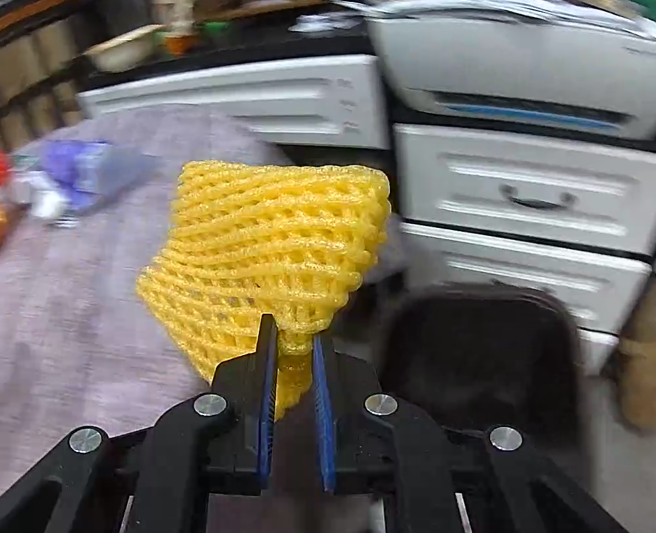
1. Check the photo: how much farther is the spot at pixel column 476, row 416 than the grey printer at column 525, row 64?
I'd say 13.6 cm.
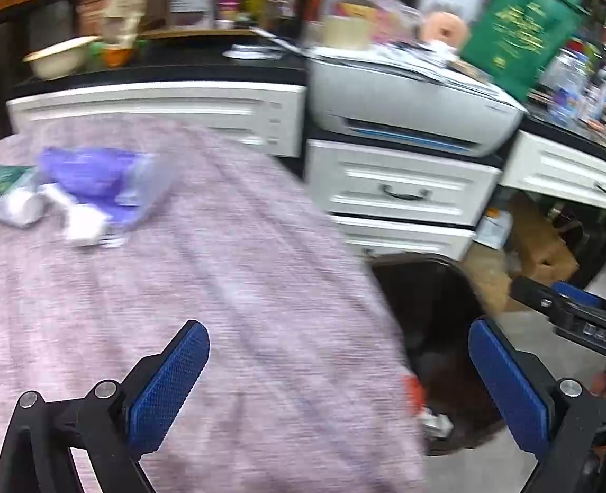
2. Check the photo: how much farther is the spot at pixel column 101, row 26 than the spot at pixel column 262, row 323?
I'd say 29.6 cm.
